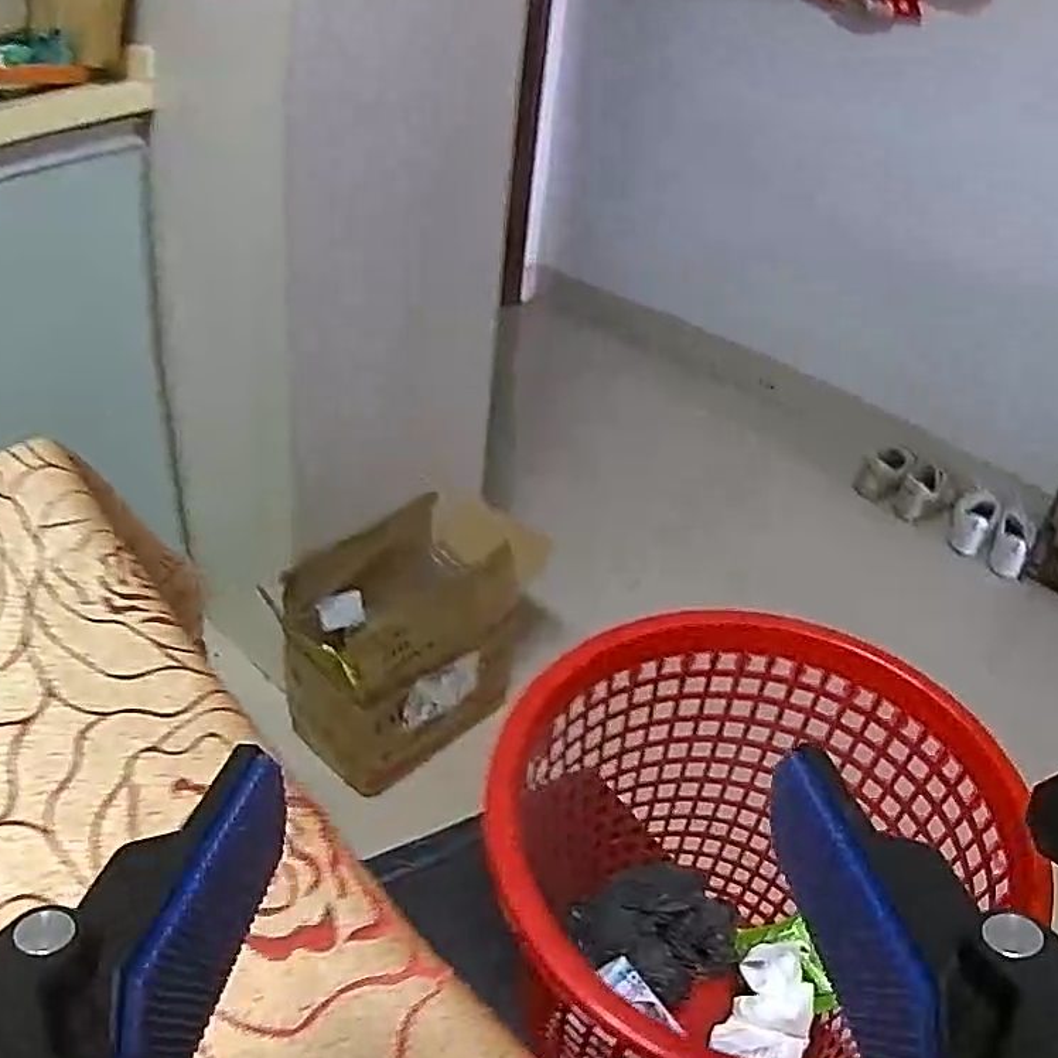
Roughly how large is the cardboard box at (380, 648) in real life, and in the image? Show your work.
Real size ≈ 38.4 cm
Endpoints: (292, 711), (539, 536)
Apparent size = √((539 - 292)² + (711 - 536)²) = 303 px
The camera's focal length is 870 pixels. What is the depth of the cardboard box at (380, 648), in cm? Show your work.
Depth = focal length × real size / apparent size = 870 × 38.4 / 303 = 110.3 cm
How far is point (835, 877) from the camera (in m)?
0.090
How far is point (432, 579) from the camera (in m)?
1.054
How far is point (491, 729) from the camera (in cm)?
116.2
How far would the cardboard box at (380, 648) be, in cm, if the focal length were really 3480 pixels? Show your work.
Depth = focal length × real size / apparent size = 3480 × 38.4 / 303 = 441.0 cm
